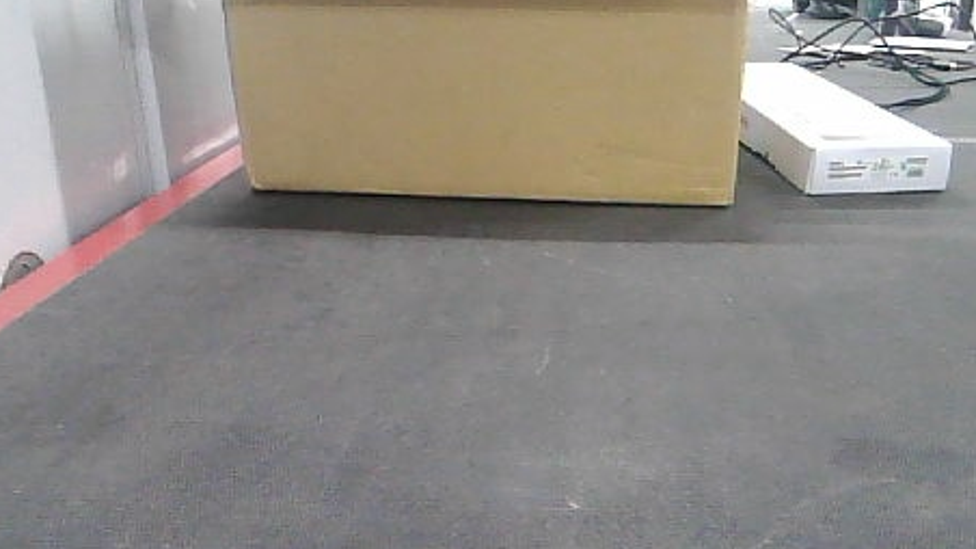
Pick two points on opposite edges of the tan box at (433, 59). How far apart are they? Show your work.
Real size ≈ 44.8 cm
Endpoints: (232, 59), (741, 59)
Size in pixels = 741 − 232 = 509 px
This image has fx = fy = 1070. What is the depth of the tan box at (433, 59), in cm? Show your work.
Depth = focal length × real size ÷ size in pixels = 1070 × 44.8 ÷ 509 = 94.2 cm
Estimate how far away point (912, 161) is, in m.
1.028
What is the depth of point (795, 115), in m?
1.152
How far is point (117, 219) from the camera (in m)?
0.990
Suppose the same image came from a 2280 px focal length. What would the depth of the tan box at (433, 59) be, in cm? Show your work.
Depth = focal length × real size ÷ size in pixels = 2280 × 44.8 ÷ 509 = 200.7 cm
